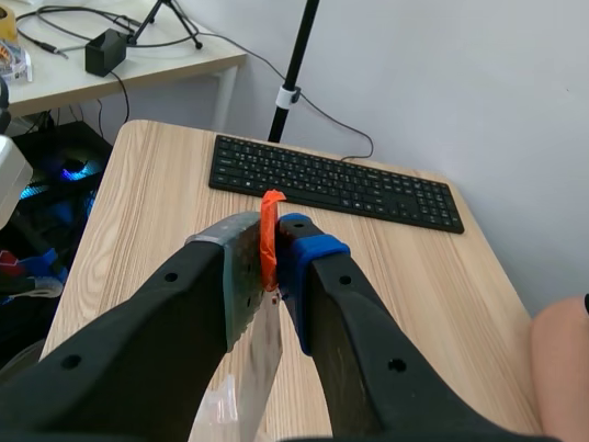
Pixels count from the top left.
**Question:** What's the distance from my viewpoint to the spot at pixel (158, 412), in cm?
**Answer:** 7.9 cm

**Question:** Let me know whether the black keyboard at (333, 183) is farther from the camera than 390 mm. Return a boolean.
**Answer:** true

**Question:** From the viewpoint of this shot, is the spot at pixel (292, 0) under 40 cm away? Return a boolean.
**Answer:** false

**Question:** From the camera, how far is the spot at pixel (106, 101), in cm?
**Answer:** 118.8 cm

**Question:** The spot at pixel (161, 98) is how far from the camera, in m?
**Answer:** 1.042 m

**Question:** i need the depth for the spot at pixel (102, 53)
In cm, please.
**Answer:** 70.1 cm

